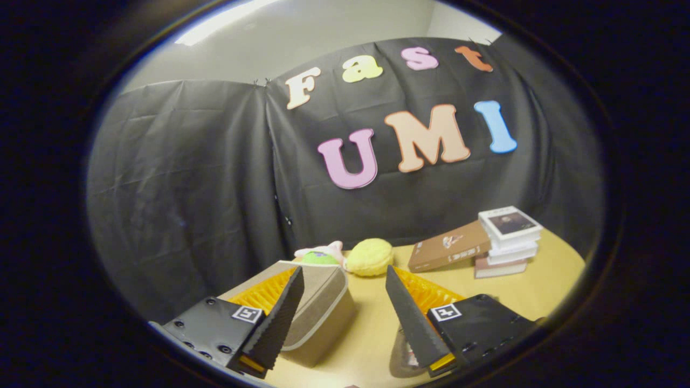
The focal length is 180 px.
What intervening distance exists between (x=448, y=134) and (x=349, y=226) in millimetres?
730

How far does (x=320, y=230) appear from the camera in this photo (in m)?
0.986

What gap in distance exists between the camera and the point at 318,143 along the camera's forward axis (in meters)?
0.936

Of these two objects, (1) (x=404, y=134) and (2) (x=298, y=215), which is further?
(2) (x=298, y=215)

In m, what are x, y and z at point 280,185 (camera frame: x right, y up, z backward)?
(-0.399, 0.105, -0.968)

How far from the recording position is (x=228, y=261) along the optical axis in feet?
2.186

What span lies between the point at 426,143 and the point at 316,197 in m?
0.653

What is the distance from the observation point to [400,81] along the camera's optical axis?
2.240 ft

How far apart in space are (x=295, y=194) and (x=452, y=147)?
2.819ft

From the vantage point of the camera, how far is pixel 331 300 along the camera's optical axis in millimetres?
279

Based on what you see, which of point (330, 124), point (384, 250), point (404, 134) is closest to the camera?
point (384, 250)

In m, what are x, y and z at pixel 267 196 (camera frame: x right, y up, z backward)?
(-0.453, 0.025, -0.900)

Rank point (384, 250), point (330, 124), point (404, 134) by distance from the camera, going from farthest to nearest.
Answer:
point (330, 124) → point (404, 134) → point (384, 250)

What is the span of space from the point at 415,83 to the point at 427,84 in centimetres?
6.5

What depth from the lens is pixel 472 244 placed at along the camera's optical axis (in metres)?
0.392

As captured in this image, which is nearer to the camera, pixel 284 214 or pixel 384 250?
pixel 384 250

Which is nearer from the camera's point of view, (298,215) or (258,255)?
(258,255)

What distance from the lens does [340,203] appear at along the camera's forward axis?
3.076ft

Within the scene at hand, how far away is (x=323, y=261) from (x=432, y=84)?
3.398 ft

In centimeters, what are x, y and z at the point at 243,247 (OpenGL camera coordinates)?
(-53.0, -26.6, -74.8)

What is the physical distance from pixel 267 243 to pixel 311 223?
28.6cm

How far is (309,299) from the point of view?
0.245 meters

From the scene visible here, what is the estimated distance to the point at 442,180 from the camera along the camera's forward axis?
721 millimetres
